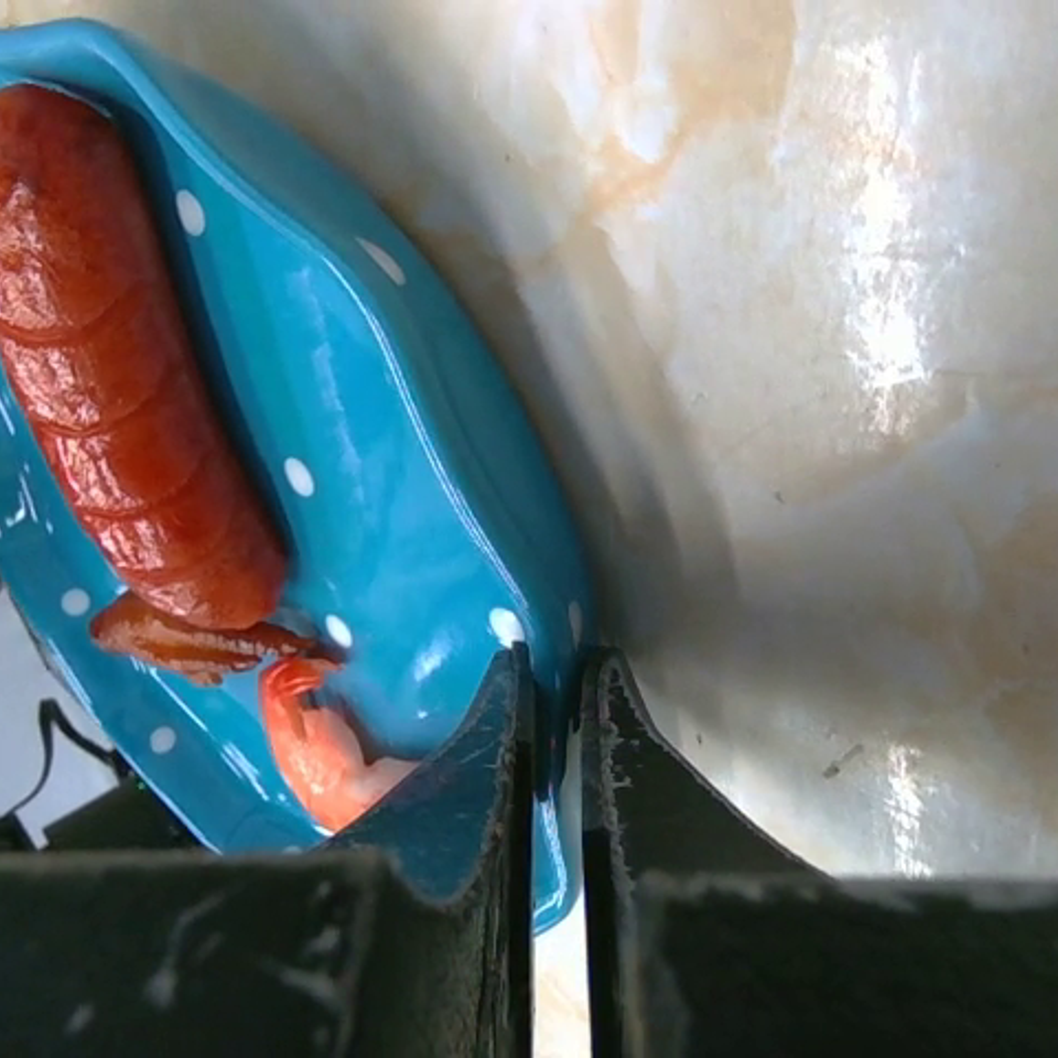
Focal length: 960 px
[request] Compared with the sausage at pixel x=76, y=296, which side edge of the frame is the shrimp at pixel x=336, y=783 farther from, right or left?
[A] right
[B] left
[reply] B
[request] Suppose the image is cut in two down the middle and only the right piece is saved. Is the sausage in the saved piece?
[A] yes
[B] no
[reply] B
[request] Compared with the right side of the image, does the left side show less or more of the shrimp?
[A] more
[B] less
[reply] A
